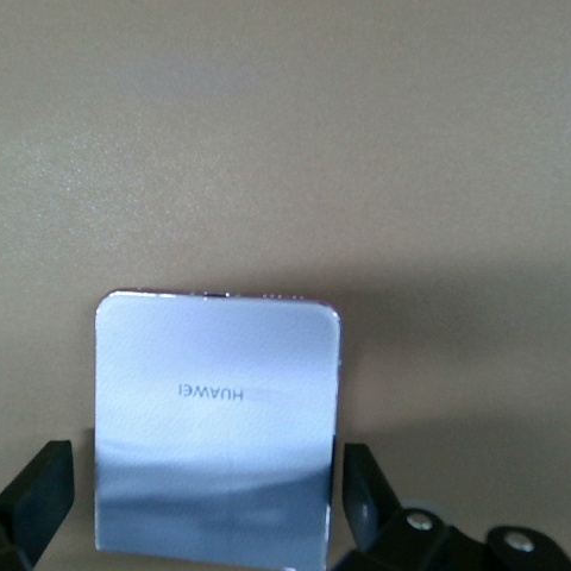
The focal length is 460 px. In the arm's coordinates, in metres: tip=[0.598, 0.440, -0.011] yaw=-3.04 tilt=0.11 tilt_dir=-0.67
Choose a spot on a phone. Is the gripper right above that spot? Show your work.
Phone: at (218, 383)
Spot straight below the gripper: (212, 454)
Error right in the picture ≈ 0.005 m
Error up in the picture ≈ 0.031 m
Picture right, in the arm's axes = (cos(yaw), sin(yaw)) = (cos(-3.04), sin(-3.04)) = (-0.995, -0.101)
Picture up, in the arm's axes = (-sin(yaw), cos(yaw)) = (0.101, -0.995)
Move = error right × picture right + error up × picture up = 0.005 × (-0.995, -0.101) + 0.031 × (0.101, -0.995) = (-0.002, -0.031) m
Target = tip + move = (0.598, 0.440) + (-0.002, -0.031) = (0.596, 0.409) m
Distance to move = √((-0.002)² + (-0.031)²) = 0.031 m
Lined up (within 0.02 m)? 0.031 ≥ 0.02, so no
